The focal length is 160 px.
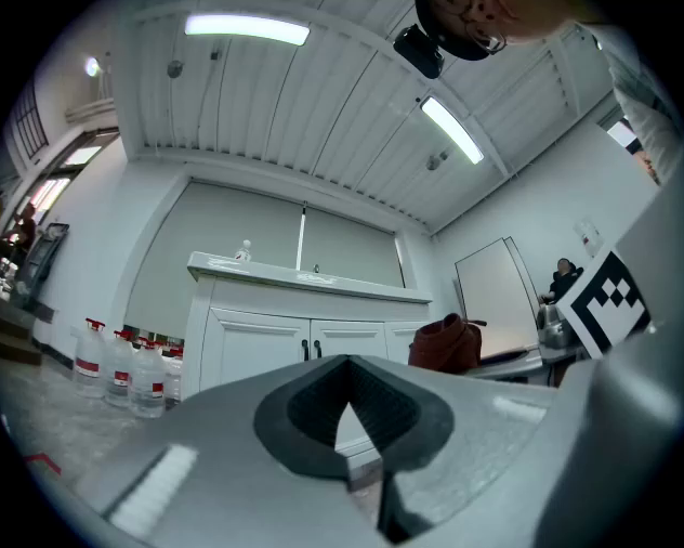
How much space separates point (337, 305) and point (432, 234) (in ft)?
11.521

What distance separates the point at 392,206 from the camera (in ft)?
9.303

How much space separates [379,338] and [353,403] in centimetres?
53.3

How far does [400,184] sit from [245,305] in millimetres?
2793

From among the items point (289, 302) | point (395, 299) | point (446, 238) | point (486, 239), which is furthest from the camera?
point (446, 238)

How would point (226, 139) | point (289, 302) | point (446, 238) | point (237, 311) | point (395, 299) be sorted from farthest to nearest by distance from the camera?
point (446, 238)
point (226, 139)
point (395, 299)
point (289, 302)
point (237, 311)

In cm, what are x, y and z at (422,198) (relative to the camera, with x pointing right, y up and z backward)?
(145.6, 136.6, -262.1)

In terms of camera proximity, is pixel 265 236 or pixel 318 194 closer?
pixel 265 236

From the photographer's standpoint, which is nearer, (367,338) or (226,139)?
(367,338)

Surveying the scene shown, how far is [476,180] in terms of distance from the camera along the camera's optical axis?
2122 mm

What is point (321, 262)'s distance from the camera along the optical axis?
2.069 meters

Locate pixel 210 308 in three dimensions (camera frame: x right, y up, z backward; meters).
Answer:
(-0.359, -0.093, -0.372)

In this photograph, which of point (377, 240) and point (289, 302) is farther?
point (377, 240)

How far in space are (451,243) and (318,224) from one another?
2603mm

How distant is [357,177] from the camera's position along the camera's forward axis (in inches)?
90.38

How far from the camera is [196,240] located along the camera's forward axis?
4.896ft

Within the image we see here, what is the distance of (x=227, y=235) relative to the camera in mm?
1687

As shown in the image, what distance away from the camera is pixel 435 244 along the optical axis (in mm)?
3225

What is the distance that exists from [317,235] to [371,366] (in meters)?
2.249

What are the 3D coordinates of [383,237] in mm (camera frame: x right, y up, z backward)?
(764, 667, -2901)

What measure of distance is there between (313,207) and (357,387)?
2.625 metres

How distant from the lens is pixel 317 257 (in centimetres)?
207.5

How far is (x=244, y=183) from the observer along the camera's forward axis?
1.984 meters
